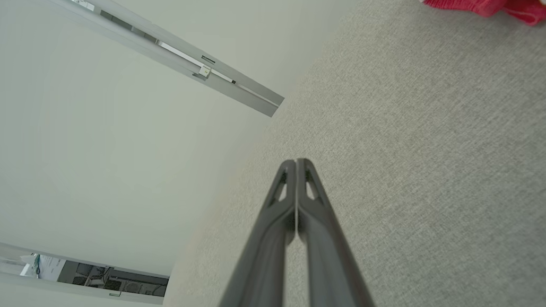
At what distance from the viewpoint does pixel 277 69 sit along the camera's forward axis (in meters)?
0.713

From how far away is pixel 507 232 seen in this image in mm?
124

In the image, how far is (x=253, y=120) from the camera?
801 mm

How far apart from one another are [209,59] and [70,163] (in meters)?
0.573

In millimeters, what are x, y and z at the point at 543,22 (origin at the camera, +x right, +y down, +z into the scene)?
(161, -78, 138)

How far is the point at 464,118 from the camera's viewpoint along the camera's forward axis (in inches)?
6.36

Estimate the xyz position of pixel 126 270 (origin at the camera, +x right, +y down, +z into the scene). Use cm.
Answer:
(-65.4, 52.2, 120.5)

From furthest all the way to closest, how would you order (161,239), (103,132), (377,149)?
(161,239)
(103,132)
(377,149)

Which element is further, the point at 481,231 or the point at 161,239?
the point at 161,239

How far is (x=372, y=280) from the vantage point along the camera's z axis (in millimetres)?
177

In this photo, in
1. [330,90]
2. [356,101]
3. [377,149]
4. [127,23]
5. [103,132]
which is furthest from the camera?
[103,132]

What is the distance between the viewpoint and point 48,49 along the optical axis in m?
0.647

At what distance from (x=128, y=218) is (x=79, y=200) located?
0.172 m

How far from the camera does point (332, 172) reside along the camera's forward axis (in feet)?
0.830

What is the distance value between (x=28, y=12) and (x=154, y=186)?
576mm

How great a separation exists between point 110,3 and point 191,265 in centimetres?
62.2

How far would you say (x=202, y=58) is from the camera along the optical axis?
26.96 inches

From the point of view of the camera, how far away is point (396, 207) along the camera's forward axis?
0.594ft

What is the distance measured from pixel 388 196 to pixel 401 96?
0.291 ft

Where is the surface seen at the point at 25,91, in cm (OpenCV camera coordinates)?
(-66.1, -16.5, 70.3)

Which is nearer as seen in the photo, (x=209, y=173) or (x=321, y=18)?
(x=321, y=18)

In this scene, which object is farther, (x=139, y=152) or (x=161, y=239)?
(x=161, y=239)

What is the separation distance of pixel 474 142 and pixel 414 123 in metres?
0.048
